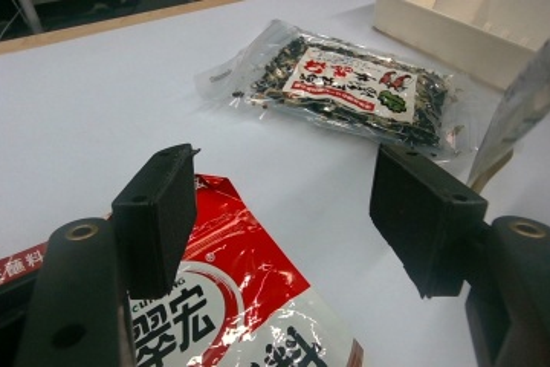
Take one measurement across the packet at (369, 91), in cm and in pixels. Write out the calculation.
True size ≈ 23.0 cm
Opposite edges: (235, 57), (459, 114)
Size in pixels = √((459 - 235)² + (114 - 57)²) = 231 px
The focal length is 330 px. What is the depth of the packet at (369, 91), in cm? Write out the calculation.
Depth = focal length × true size / size in pixels = 330 × 23.0 / 231 = 32.9 cm
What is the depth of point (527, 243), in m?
0.07
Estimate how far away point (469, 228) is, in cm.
7.7
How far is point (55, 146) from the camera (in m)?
0.26
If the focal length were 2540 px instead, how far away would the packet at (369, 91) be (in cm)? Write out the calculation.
Depth = focal length × true size / size in pixels = 2540 × 23.0 / 231 = 252.9 cm
